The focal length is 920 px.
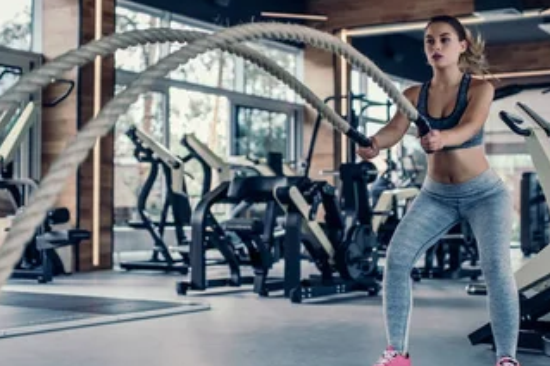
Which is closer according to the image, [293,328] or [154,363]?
[154,363]

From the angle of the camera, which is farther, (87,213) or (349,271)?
(87,213)

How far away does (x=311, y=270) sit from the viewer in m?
9.66

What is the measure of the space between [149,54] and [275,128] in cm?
302

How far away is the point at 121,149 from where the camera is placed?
33.9 feet

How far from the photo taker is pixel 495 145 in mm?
16970

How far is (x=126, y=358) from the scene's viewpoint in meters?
3.75

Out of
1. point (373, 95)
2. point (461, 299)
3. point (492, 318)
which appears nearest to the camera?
point (492, 318)

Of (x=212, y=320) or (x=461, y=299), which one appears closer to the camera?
(x=212, y=320)

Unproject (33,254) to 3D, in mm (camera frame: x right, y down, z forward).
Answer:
(-2084, 620, 7856)

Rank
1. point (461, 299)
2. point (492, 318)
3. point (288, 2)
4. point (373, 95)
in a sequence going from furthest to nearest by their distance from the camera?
point (373, 95), point (288, 2), point (461, 299), point (492, 318)

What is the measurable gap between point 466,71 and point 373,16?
934cm

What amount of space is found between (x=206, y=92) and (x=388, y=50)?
4568 mm

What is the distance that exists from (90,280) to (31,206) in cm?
684

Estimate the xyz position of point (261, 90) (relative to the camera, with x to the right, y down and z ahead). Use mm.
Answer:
(-192, -1266, 12651)

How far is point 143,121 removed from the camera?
10.5 meters

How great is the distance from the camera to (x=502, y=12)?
11482 mm

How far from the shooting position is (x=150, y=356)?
381 cm

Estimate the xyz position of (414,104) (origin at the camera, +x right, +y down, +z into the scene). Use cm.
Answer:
(50, -28, 336)

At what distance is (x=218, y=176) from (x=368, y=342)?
15.3ft

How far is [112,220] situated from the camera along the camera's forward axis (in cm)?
919

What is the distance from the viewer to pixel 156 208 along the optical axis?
35.9ft

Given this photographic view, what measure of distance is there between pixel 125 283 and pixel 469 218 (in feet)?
15.5
